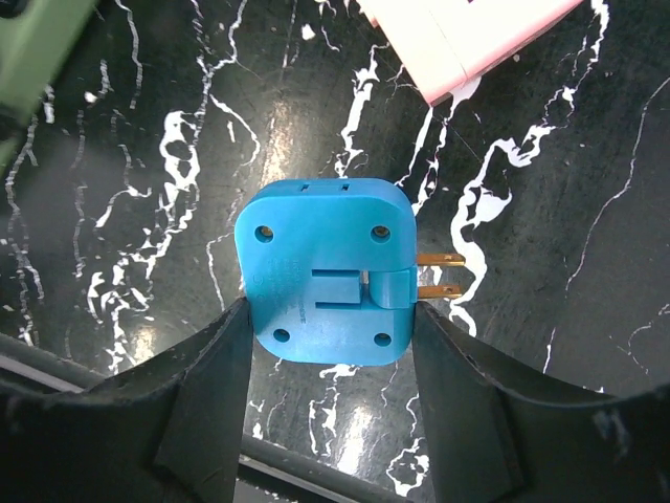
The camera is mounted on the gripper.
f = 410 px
Which is the far one, the blue plug block seen at (x=327, y=246) or the green power strip seen at (x=40, y=30)?
the green power strip
depth from camera for the pink adapter seen at (x=447, y=42)
Give it in mm.
136 mm
Please estimate how far the green power strip seen at (x=40, y=30) lies from the blue plug block seen at (x=327, y=246). Give it in mm.
202 mm
How wide is the blue plug block seen at (x=327, y=246) from the gripper's point of view? Give it in mm.
56 mm
